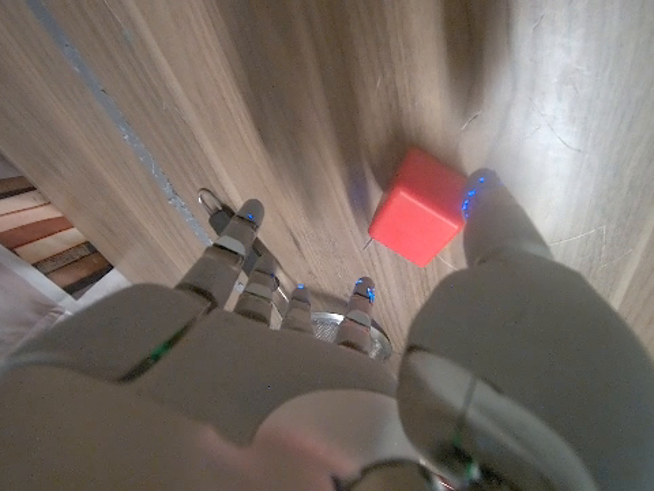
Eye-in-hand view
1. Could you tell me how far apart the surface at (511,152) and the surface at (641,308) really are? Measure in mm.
about 137 mm
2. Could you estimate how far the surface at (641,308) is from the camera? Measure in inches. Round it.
about 7 in
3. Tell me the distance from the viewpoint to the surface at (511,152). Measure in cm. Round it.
about 16 cm
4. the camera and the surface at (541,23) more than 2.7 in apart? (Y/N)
Y
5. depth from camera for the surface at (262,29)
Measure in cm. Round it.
about 17 cm
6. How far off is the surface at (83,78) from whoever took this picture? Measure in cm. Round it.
about 25 cm
